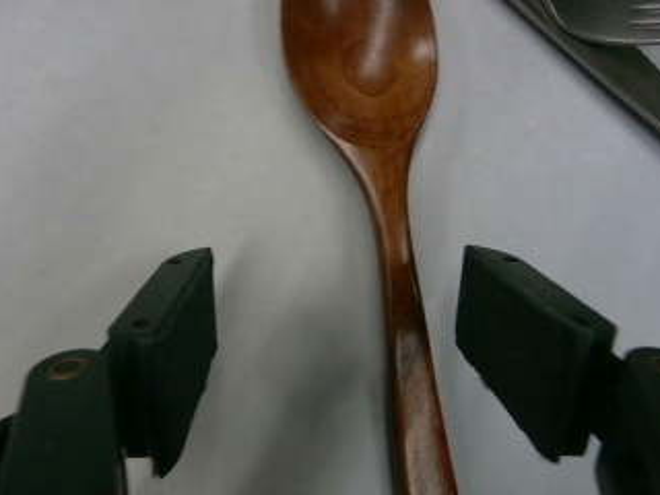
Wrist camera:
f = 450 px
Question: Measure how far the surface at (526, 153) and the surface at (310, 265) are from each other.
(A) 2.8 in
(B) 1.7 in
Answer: (A) 2.8 in

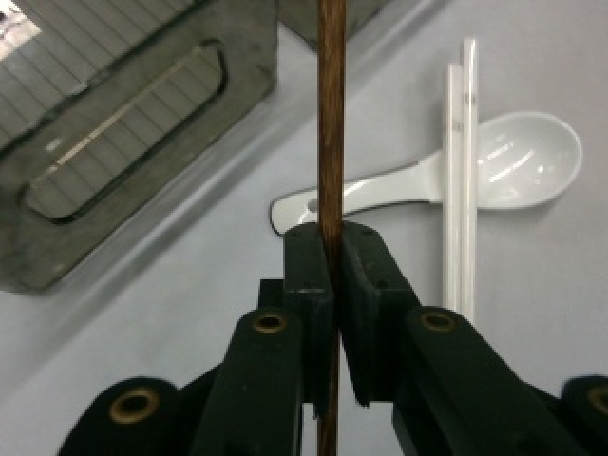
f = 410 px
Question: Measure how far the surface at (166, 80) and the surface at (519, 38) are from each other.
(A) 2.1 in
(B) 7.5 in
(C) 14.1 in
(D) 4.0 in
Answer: (B) 7.5 in

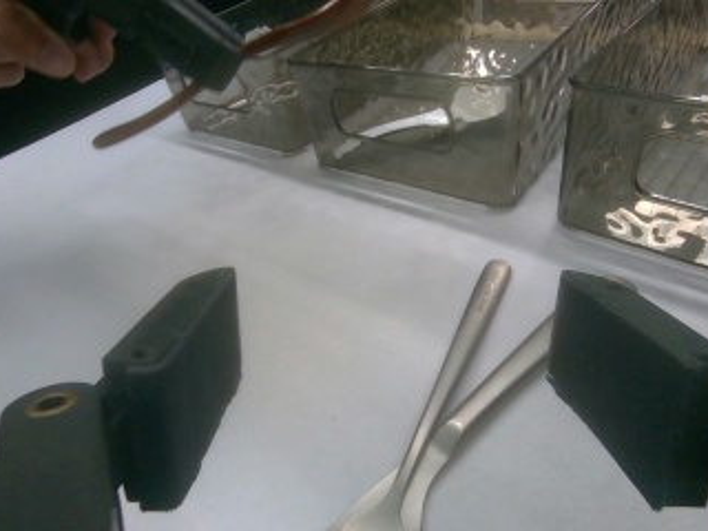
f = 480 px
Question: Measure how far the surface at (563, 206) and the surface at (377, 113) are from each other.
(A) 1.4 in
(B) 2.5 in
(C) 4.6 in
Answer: (C) 4.6 in

